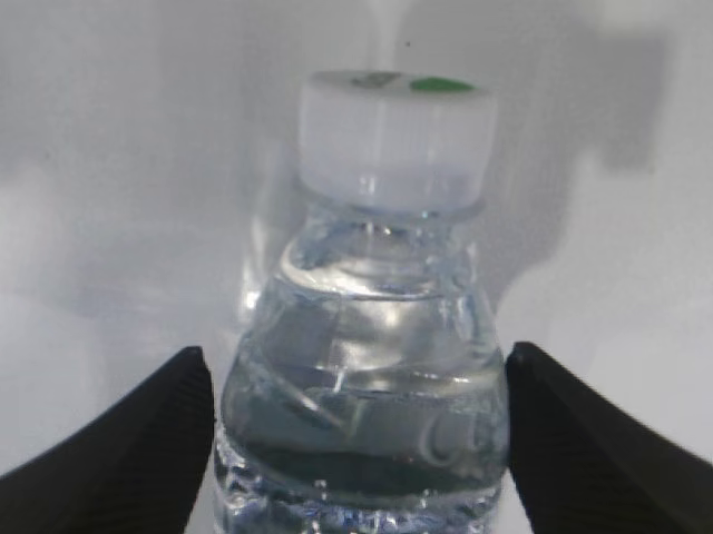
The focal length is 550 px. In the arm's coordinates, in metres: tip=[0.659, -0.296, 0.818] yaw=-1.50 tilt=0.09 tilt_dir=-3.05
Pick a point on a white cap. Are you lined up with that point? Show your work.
White cap: at (392, 141)
Where the gripper would land: (353, 359)
Offset right in the picture ≈ 0.008 m
Offset up in the picture ≈ 0.045 m
Picture right, in the arm's axes = (cos(yaw), sin(yaw)) = (cos(-1.50), sin(-1.50)) = (0.071, -0.997)
Picture up, in the arm's axes = (-sin(yaw), cos(yaw)) = (0.997, 0.071)
Move = offset right × picture right + offset up × picture up = 0.008 × (0.071, -0.997) + 0.045 × (0.997, 0.071) = (0.045, -0.005) m
New position = tip + move = (0.659, -0.296) + (0.045, -0.005) = (0.704, -0.301) m
Length of the move = √(0.045² + (-0.005)²) = 0.045 m
Lined up (within 0.02 m)? 0.045 ≥ 0.02, so no
